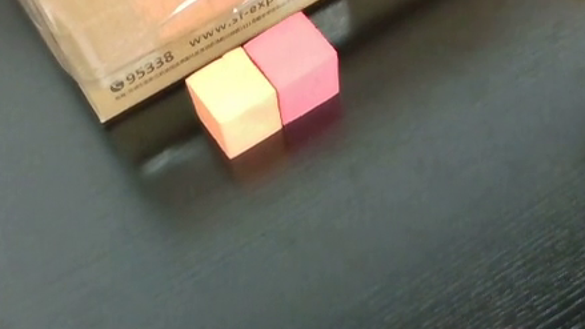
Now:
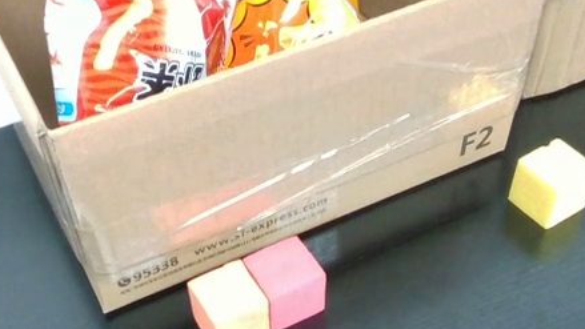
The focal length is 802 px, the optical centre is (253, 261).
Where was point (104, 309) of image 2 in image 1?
[101, 119]
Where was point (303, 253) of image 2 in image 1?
[310, 31]
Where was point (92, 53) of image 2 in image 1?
out of view
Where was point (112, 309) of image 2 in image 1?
[110, 118]
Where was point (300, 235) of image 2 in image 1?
[305, 10]
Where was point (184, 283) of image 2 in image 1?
[183, 80]
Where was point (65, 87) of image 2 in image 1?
out of view
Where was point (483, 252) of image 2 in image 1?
[513, 5]
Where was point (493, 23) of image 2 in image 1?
out of view
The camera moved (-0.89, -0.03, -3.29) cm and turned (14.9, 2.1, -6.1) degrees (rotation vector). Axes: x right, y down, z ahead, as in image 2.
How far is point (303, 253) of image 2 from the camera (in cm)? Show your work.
Same point in image 1: (310, 31)
Lens distortion: small
Without the rotation = (310, 31) rotated by (-14.9, -2.1, 6.1) degrees = (291, 251)
Parallax in x = 291 - 303 = -12 px
Pixels from centre = 291 - 253 = 38 px
Depth = (focal length * move right - pixels from centre * move ahead) / parallax = (802 * (-0.89) - 38 * (-3.29)) / (-12) = (-713.78 - (-125.02)) / (-12) = -588.76 / (-12) = 49.1 cm
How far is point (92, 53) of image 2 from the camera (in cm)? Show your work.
Same point in image 1: out of view, so can't triangulate
Depth ≈ 42.5 cm
